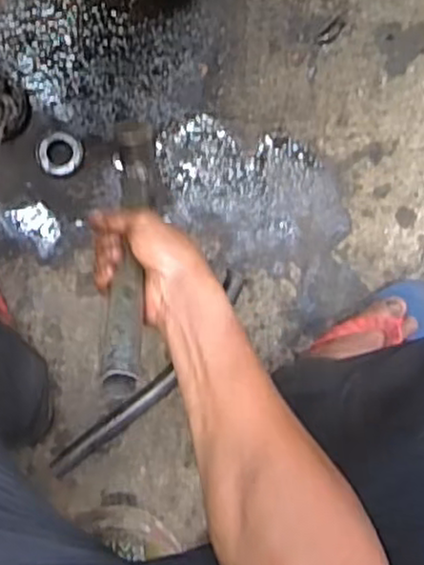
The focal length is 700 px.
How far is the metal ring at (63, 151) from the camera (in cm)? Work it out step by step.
Edges: (36, 154), (84, 154)
Actual size ≈ 5.4 cm
Apparent size = 84 − 36 = 48 px
Depth = focal length × actual size ÷ apparent size = 700 × 5.4 ÷ 48 = 78.8 cm
